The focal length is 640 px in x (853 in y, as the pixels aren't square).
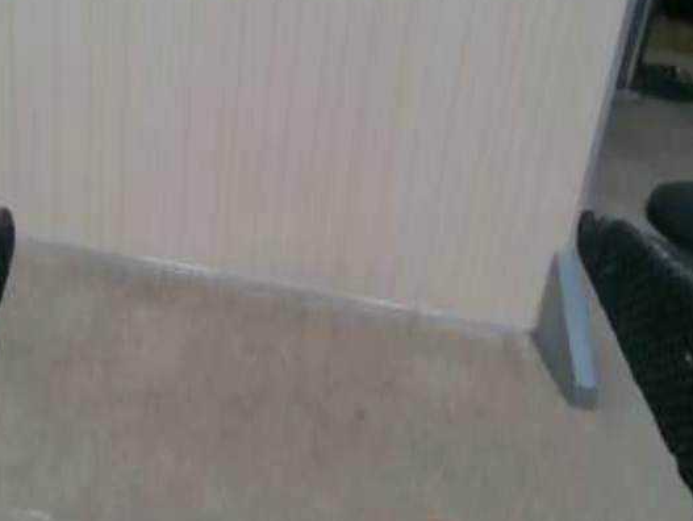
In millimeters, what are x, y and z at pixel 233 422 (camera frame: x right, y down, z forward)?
(-135, 143, 750)

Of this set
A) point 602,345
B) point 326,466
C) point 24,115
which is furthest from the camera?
point 602,345

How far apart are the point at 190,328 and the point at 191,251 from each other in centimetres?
13.2

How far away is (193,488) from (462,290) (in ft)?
1.652

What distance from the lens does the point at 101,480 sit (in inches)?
25.08

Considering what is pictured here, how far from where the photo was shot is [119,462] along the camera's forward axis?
0.661 m

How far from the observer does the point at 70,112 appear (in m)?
0.884

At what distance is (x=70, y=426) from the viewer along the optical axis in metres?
0.683

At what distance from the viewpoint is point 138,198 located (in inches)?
36.86

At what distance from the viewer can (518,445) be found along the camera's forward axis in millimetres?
840

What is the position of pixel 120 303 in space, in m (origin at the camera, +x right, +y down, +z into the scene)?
(-0.324, 0.047, 0.881)

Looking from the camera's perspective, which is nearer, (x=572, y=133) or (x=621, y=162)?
(x=572, y=133)

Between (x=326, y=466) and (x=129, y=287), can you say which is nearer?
(x=326, y=466)

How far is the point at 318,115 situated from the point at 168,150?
0.731ft

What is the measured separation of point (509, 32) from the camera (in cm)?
87.5

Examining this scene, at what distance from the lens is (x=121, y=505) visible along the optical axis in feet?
2.034

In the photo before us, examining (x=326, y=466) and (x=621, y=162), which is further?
(x=621, y=162)

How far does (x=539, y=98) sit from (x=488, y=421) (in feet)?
1.087

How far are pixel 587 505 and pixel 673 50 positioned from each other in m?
3.093

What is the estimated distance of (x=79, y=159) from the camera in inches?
35.87

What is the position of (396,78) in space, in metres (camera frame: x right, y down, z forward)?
(0.064, -0.187, 0.891)

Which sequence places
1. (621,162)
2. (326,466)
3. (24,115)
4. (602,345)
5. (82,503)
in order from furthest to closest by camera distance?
1. (621,162)
2. (602,345)
3. (24,115)
4. (326,466)
5. (82,503)

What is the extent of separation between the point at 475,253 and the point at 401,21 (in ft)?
0.938
